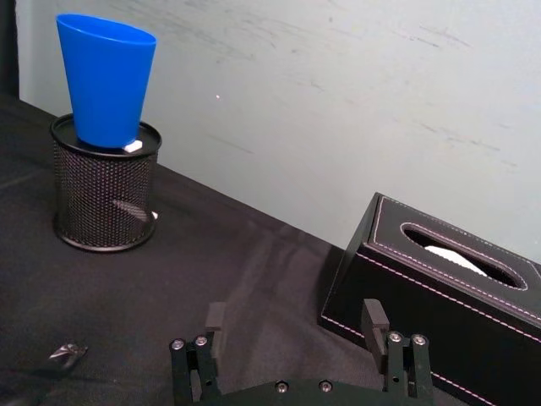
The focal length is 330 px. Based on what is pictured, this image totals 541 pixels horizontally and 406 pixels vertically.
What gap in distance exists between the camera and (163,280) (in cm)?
28.8

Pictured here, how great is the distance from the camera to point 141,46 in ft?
0.713

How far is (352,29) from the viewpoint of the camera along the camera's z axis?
0.589 metres

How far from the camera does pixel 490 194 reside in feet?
2.053

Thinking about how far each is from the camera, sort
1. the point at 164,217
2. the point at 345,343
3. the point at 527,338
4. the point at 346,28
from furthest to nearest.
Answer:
the point at 346,28, the point at 164,217, the point at 345,343, the point at 527,338

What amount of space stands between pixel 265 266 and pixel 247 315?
7.2cm

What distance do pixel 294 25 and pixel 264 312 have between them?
53.8 cm

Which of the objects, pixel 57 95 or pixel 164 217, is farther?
pixel 57 95

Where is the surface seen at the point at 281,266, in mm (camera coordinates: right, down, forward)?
(13, 66, 354)

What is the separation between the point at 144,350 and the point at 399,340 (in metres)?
0.174

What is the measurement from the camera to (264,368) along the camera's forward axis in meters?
0.245

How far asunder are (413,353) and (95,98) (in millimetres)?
239

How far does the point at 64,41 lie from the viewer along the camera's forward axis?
210 millimetres

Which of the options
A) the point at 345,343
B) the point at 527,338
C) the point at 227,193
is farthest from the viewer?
the point at 227,193

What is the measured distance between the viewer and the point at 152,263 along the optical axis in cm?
30.0

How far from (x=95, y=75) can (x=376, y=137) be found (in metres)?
0.540

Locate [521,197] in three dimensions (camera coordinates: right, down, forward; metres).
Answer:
(0.467, -0.011, 0.612)

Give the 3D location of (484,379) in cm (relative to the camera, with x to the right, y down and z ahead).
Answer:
(17.0, 13.9, 26.1)

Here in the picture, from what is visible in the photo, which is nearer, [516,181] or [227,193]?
[516,181]

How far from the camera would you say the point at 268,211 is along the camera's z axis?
789 mm

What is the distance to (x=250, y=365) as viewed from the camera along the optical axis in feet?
0.800

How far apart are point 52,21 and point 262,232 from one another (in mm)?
773

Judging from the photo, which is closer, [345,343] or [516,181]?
[345,343]
